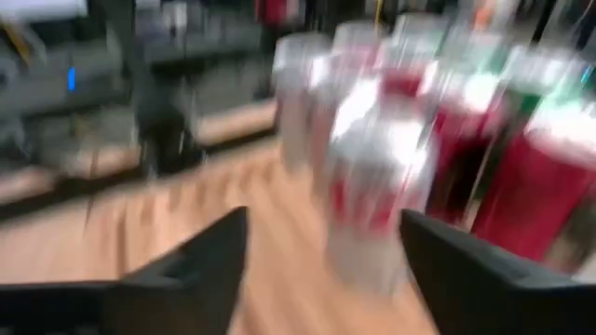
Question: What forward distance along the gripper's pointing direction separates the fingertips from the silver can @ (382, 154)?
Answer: 2.4in

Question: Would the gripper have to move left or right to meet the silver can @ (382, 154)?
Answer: right

